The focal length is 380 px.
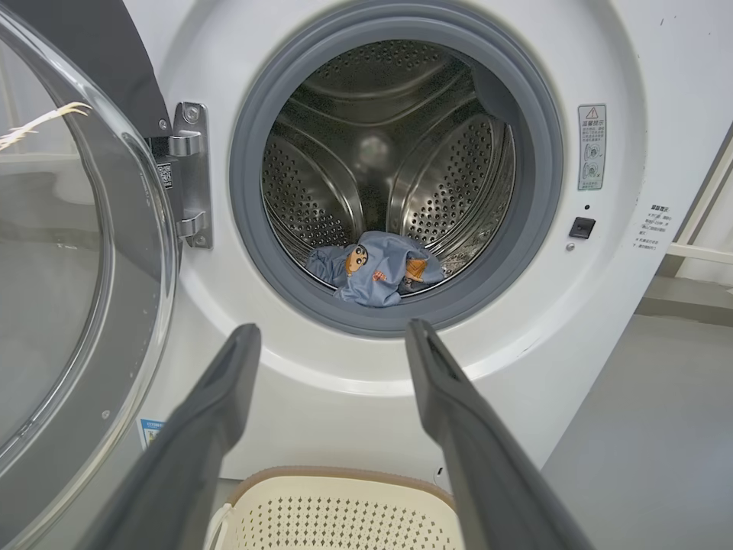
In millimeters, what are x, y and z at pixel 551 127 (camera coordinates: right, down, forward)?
(178, -142, 359)

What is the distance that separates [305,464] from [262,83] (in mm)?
497

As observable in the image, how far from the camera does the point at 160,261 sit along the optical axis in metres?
0.22

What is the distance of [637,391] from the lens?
0.94 metres

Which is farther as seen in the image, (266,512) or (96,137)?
(266,512)

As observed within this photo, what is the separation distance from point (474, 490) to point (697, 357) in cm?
143.4

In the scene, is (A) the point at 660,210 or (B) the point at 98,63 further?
(A) the point at 660,210

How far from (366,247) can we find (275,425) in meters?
0.27

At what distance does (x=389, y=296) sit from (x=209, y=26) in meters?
0.35

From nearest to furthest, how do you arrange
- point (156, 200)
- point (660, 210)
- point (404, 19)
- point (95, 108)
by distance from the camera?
point (95, 108)
point (156, 200)
point (404, 19)
point (660, 210)

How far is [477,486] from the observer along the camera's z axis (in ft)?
0.20

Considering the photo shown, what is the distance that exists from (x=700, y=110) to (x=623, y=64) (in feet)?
0.29

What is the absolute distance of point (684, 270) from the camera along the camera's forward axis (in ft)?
4.78

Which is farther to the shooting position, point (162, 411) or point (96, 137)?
point (162, 411)

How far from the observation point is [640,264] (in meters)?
0.41

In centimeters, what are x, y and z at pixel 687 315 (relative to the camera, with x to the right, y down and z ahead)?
(112.9, 14.1, 132.8)

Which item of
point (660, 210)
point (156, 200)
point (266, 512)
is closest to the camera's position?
point (156, 200)

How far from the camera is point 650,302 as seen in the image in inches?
50.97

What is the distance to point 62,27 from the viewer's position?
18.3 centimetres

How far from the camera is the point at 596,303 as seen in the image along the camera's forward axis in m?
0.43

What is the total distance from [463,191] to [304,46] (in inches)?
19.00

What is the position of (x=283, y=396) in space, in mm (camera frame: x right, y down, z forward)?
(-106, 157, 474)

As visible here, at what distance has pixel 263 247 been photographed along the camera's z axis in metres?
0.40
